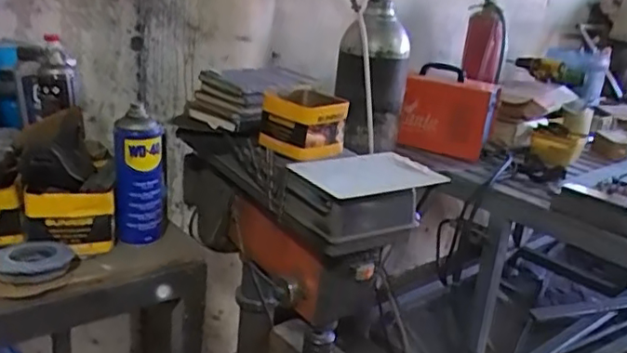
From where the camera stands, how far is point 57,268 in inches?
30.42

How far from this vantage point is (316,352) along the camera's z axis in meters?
1.138

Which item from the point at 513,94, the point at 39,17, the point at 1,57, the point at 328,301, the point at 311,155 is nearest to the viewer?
the point at 311,155

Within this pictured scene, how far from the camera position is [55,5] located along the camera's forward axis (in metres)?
1.523

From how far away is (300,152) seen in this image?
3.253 ft

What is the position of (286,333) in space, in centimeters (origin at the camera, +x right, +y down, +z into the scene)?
(-5.8, 34.4, 133.1)

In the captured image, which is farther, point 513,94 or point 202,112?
point 513,94

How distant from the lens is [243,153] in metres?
1.091

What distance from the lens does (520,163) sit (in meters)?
1.902

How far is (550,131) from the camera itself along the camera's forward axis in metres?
2.190

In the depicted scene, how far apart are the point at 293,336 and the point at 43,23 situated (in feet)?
3.251

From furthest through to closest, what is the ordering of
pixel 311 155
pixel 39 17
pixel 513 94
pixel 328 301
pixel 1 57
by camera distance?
pixel 513 94, pixel 39 17, pixel 1 57, pixel 328 301, pixel 311 155

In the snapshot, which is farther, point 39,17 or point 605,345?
point 605,345

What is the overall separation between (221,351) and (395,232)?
124.8 centimetres

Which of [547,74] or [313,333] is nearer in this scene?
[313,333]

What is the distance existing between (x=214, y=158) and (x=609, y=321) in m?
2.121

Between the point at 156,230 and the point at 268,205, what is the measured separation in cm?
21.7

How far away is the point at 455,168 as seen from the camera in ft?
6.354

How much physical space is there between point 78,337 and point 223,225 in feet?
2.781

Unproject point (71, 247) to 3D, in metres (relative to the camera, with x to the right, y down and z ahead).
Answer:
(-0.334, 0.098, 0.840)

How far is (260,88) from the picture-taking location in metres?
1.075

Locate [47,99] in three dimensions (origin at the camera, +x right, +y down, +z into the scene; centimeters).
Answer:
(-46.4, -13.4, 106.4)

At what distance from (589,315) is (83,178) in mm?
2427
